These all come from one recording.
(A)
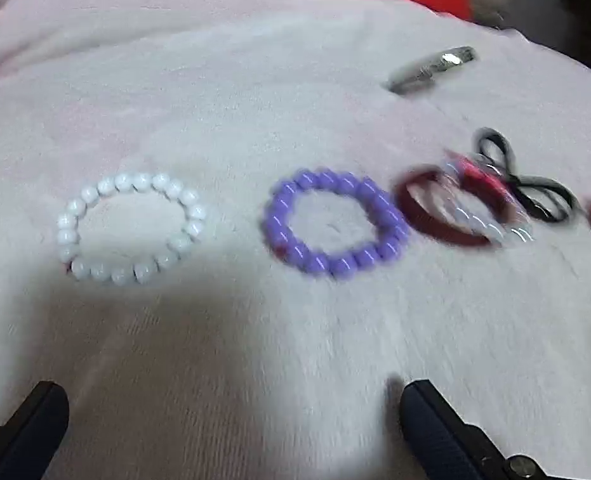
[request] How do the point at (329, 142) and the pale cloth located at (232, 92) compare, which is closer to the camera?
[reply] the point at (329, 142)
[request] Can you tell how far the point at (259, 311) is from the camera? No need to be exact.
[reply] 0.12 meters
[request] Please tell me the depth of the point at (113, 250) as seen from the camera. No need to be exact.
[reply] 0.13 meters
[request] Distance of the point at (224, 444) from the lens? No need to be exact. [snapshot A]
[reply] 0.09 meters
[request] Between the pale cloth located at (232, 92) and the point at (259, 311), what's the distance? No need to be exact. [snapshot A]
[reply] 0.15 meters
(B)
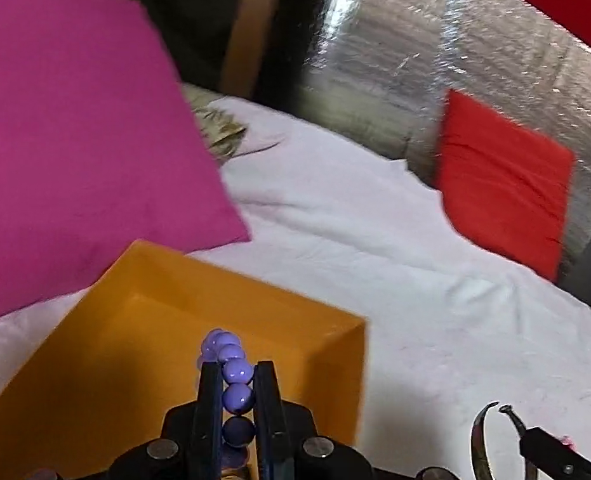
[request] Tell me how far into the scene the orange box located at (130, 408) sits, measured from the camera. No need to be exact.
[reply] 0.24 meters
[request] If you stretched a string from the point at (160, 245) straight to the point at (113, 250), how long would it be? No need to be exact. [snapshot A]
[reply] 0.02 meters
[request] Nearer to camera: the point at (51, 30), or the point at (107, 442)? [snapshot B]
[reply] the point at (107, 442)
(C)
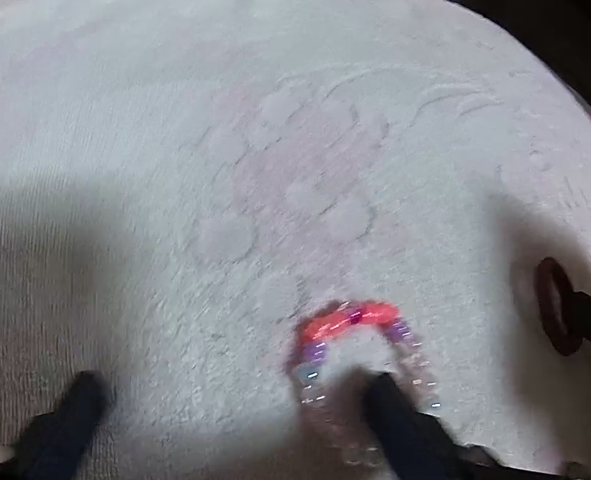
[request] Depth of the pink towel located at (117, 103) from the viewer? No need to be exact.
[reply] 0.16 meters
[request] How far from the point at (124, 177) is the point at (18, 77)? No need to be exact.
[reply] 0.10 meters
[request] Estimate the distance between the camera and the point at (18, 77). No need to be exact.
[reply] 0.15 meters
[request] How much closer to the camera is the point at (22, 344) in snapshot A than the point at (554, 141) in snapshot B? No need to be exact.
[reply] 0.78 meters
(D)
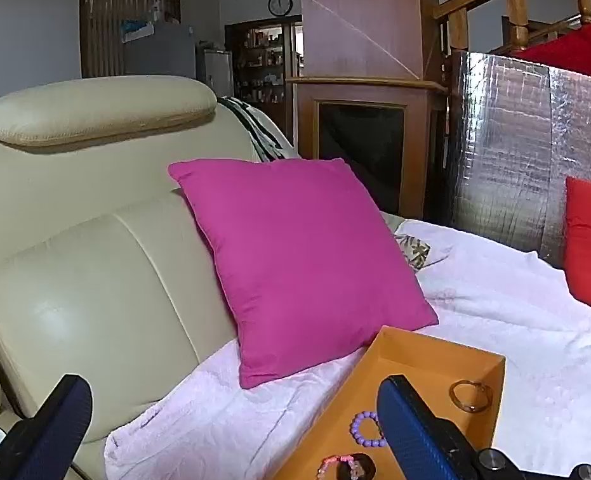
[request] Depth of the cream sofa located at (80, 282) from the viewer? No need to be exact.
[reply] 0.47 meters
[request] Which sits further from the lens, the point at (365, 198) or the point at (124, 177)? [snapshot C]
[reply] the point at (365, 198)
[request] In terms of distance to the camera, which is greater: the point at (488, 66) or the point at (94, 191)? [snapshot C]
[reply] the point at (488, 66)
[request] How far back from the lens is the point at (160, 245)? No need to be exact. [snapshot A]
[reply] 0.14 meters
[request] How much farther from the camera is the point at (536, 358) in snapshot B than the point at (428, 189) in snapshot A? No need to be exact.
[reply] 0.29 meters
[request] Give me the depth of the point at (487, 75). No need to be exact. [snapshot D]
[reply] 1.04 meters
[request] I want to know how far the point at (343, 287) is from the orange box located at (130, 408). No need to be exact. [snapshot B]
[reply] 0.28 meters
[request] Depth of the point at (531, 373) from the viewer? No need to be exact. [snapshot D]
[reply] 0.54 meters
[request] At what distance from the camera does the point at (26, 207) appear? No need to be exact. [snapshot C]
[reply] 0.12 meters
